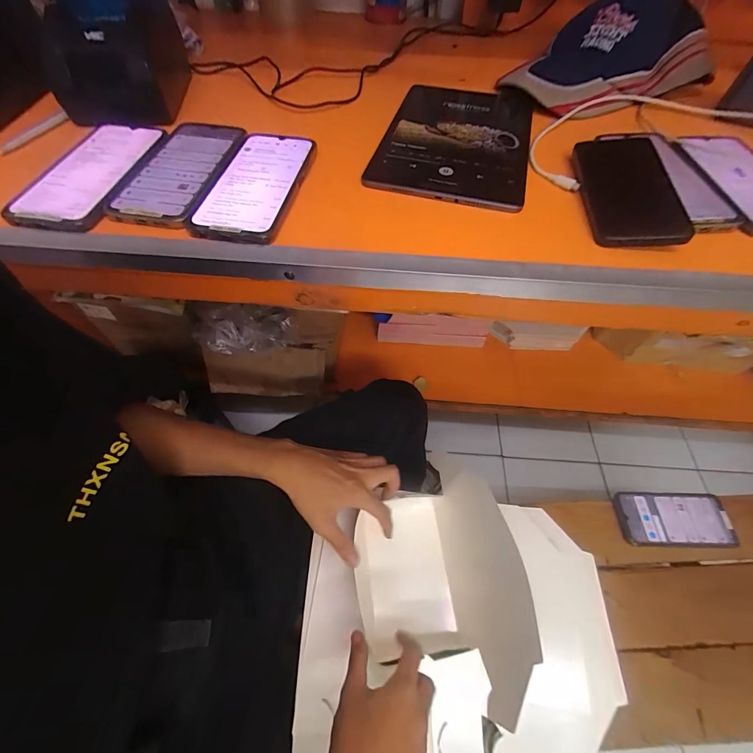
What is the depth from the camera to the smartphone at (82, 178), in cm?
34.3
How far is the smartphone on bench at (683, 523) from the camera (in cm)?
54.9
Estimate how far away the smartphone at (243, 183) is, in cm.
34.2
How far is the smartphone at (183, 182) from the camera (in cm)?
35.0
